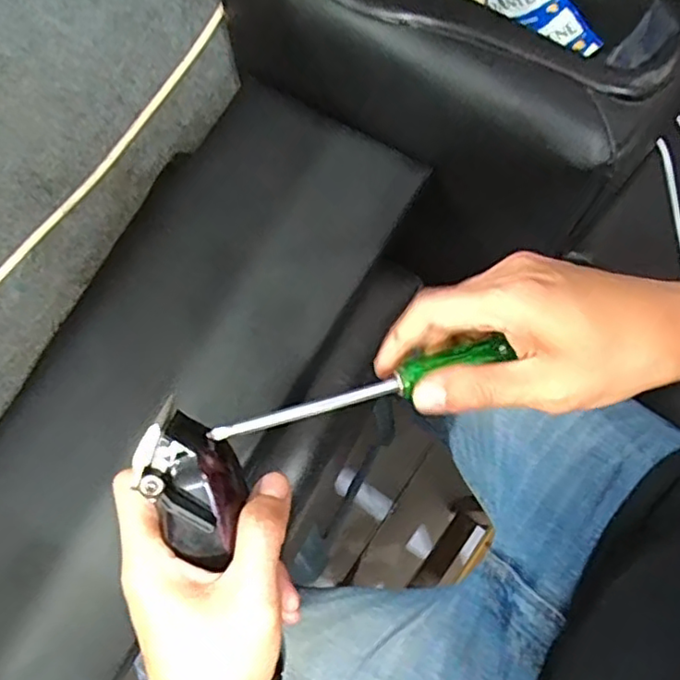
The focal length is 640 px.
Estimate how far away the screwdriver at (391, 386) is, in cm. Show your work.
Edges: (213, 441), (504, 336)
Real span parallel to the image plane ~ 16.0 cm
Apparent span = sqrt((504 - 213)**2 + (441 - 336)**2) = 309 px
Distance = focal length * real span / apparent span = 640 * 16.0 / 309 = 33.1 cm
